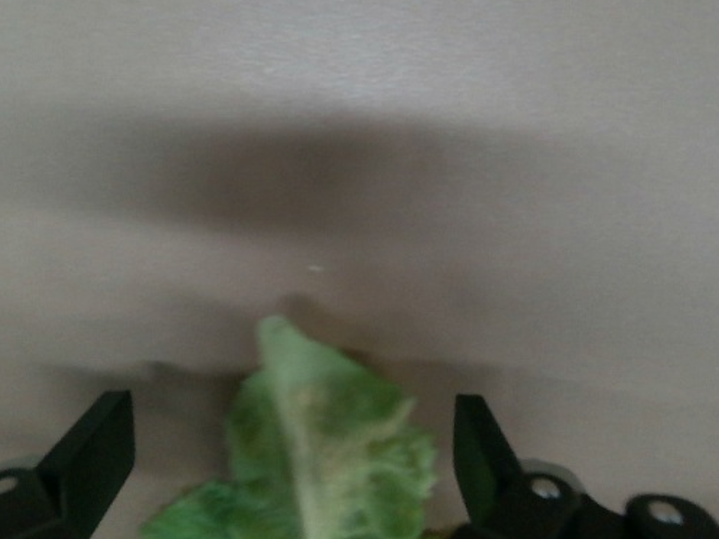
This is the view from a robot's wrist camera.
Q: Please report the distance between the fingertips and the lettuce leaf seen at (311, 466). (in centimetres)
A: 1.6 cm
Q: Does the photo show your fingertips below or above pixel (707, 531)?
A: above
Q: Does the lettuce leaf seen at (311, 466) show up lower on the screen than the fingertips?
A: yes
